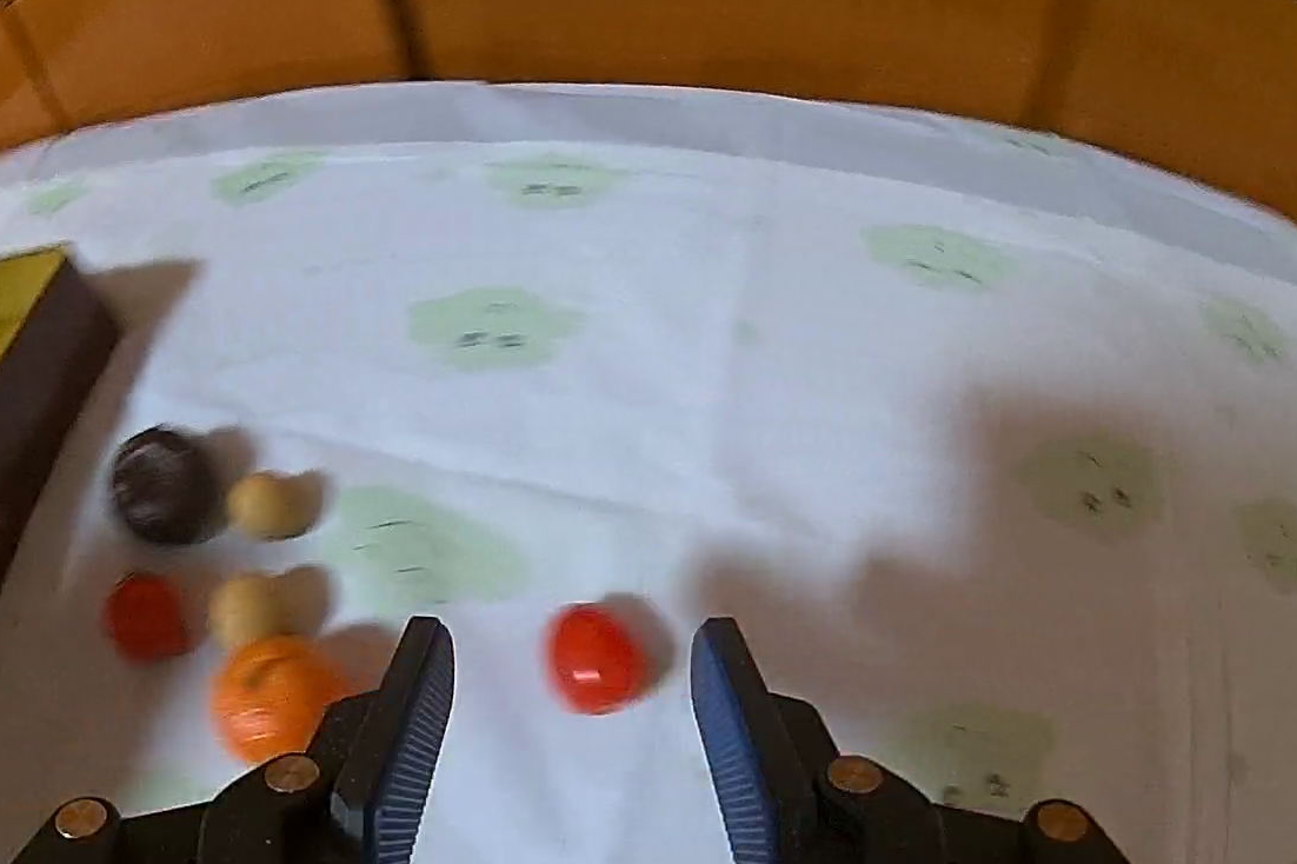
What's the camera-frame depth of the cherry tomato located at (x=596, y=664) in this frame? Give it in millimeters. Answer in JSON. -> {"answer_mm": 183}
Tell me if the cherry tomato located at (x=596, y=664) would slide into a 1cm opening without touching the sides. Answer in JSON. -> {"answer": false}
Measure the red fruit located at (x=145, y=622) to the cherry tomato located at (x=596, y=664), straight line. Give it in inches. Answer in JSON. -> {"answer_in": 5.7}
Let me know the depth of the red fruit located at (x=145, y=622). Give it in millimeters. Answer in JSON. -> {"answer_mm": 199}
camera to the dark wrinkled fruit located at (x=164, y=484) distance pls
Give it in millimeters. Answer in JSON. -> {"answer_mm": 225}
